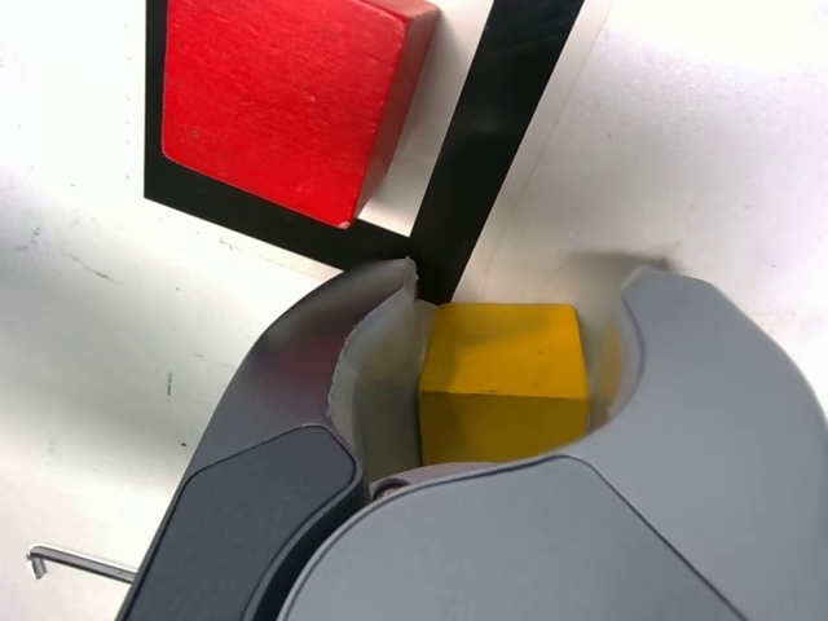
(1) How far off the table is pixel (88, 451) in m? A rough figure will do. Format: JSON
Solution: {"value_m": 0.00}
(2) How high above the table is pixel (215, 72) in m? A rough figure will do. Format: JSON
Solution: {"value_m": 0.04}
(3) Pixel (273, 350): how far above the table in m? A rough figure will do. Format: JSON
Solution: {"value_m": 0.06}
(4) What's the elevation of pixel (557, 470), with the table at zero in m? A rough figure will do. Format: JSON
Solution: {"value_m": 0.09}
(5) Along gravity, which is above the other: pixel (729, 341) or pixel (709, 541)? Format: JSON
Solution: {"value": "pixel (709, 541)"}
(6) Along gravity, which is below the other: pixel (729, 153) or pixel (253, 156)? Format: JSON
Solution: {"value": "pixel (729, 153)"}
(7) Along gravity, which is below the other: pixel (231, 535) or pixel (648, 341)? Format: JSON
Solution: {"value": "pixel (648, 341)"}
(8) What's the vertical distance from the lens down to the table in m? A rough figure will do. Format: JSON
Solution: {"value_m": 0.13}
